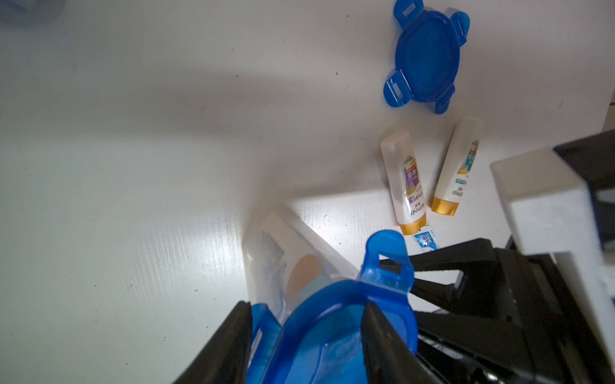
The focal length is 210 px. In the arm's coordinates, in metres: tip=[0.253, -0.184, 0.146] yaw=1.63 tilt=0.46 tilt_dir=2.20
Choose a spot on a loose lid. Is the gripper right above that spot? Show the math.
Loose lid: pixel (428, 56)
Spot straight below the gripper: (306, 312)
Gap right in the picture ~ 0.193 m
Gap up in the picture ~ 0.153 m
Picture right, in the arm's axes = (cos(yaw), sin(yaw)) = (cos(1.63), sin(1.63)) = (-0.059, 0.998)
Picture up, in the arm's axes = (-sin(yaw), cos(yaw)) = (-0.998, -0.059)
Move = gap right * picture right + gap up * picture up = 0.193 * (-0.059, 0.998) + 0.153 * (-0.998, -0.059) = (-0.164, 0.184) m
Target = tip + move = (0.253, -0.184) + (-0.164, 0.184) = (0.089, 0.000) m
Distance to move = sqrt((-0.164)**2 + 0.184**2) = 0.246 m
Lined up (within 0.02 m)? 0.246 >= 0.02, so no
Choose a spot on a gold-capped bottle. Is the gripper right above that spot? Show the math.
Gold-capped bottle: pixel (405, 180)
Spot straight below the gripper: (306, 312)
Gap right in the picture ~ 0.165 m
Gap up in the picture ~ 0.027 m
Picture right, in the arm's axes = (cos(yaw), sin(yaw)) = (cos(1.63), sin(1.63)) = (-0.059, 0.998)
Picture up, in the arm's axes = (-sin(yaw), cos(yaw)) = (-0.998, -0.059)
Move = gap right * picture right + gap up * picture up = 0.165 * (-0.059, 0.998) + 0.027 * (-0.998, -0.059) = (-0.037, 0.163) m
Target = tip + move = (0.253, -0.184) + (-0.037, 0.163) = (0.216, -0.021) m
Distance to move = sqrt((-0.037)**2 + 0.163**2) = 0.167 m
Lined up (within 0.02 m)? 0.167 >= 0.02, so no
